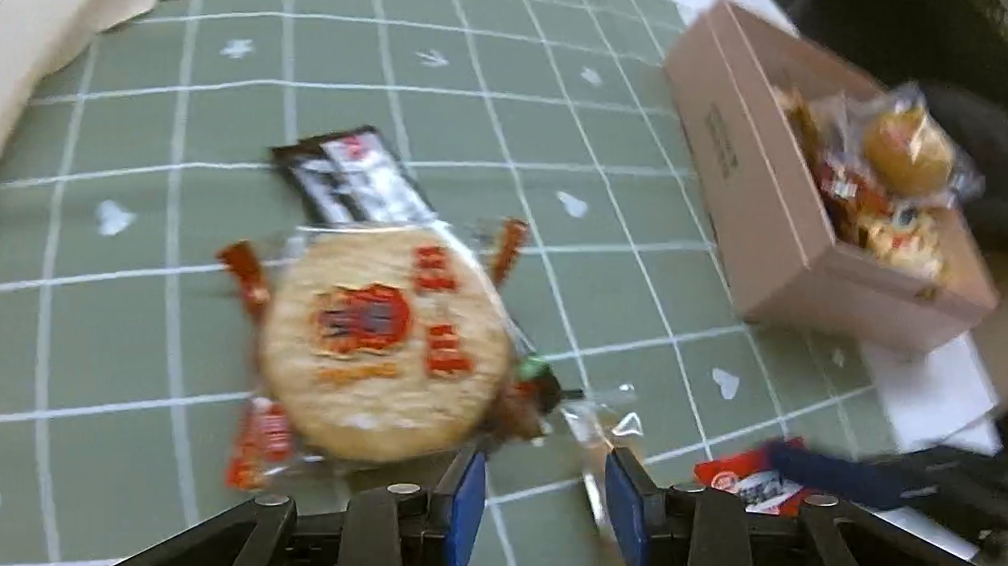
**Between the black-and-white packet at x=360, y=180 and the green checked cloth at x=397, y=51, which is at greater depth?**
The green checked cloth

**For my lab report, what is the width of the round rice cracker at x=380, y=345?**
78 mm

**Quick one: the cardboard box at x=767, y=188 or the round rice cracker at x=380, y=345, which is farther out from the camera?**
The cardboard box

